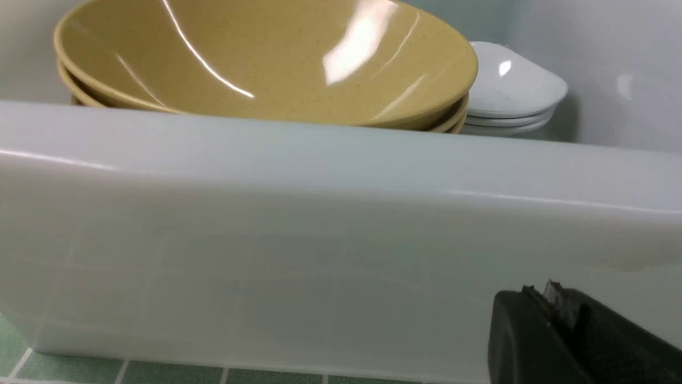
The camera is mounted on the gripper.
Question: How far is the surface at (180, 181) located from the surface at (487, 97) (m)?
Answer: 0.345

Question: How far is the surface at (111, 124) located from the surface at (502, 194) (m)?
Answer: 0.111

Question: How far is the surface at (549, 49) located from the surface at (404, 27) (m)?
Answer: 0.224

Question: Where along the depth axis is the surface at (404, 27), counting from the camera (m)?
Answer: 0.344

